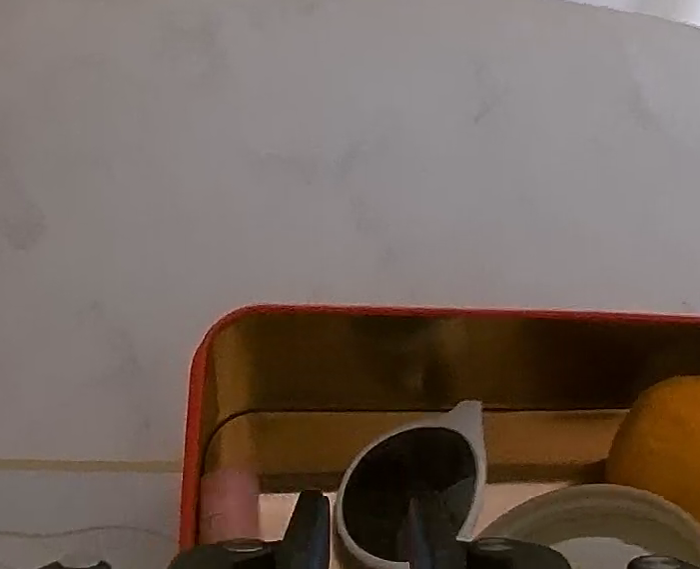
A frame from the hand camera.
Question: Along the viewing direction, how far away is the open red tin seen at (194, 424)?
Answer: 16.2 cm

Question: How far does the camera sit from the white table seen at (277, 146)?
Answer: 32.4 cm

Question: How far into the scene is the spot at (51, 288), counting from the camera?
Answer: 26.2 cm

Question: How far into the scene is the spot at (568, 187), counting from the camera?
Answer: 32.8 cm

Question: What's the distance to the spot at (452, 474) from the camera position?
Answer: 20.1 cm

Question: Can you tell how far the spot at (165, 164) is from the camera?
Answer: 31.0 cm

